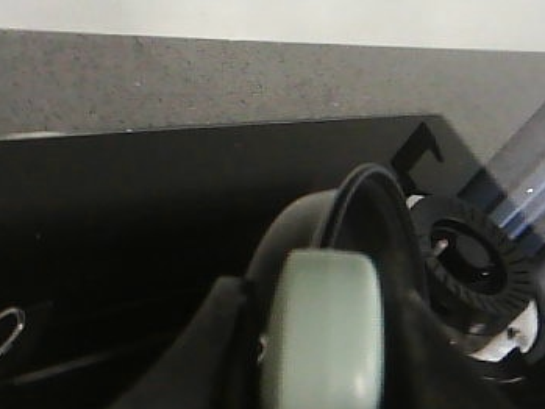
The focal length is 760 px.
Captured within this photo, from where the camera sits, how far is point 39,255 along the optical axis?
17.31 inches

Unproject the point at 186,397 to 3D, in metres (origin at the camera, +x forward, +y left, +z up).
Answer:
(0.085, 0.009, -0.021)

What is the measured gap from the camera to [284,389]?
96mm

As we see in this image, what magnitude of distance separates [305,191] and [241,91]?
11.0cm

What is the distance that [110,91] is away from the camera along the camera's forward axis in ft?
1.841

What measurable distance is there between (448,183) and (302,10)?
20.7 cm

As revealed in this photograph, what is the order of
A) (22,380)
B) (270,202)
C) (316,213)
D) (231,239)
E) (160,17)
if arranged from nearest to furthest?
(316,213) < (22,380) < (231,239) < (270,202) < (160,17)

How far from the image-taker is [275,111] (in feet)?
2.107

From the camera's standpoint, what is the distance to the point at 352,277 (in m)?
0.106

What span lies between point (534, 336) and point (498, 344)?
43 mm

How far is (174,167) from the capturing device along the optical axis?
536mm

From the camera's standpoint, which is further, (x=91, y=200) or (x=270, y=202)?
(x=270, y=202)

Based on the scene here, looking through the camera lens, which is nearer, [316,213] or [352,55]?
[316,213]

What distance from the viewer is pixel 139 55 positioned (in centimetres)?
60.4

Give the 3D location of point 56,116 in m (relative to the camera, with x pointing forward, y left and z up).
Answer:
(0.520, 0.143, 0.059)

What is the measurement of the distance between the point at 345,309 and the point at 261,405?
0.054ft

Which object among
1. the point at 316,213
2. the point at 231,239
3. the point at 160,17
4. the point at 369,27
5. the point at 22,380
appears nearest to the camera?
the point at 316,213

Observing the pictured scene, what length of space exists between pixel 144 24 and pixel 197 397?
559 mm

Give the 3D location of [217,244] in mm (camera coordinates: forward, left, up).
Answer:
(506, 36, -26)

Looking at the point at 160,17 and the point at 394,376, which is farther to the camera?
the point at 160,17

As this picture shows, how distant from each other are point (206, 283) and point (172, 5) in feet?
0.806

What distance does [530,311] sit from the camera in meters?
0.575

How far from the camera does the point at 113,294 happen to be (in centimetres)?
44.3
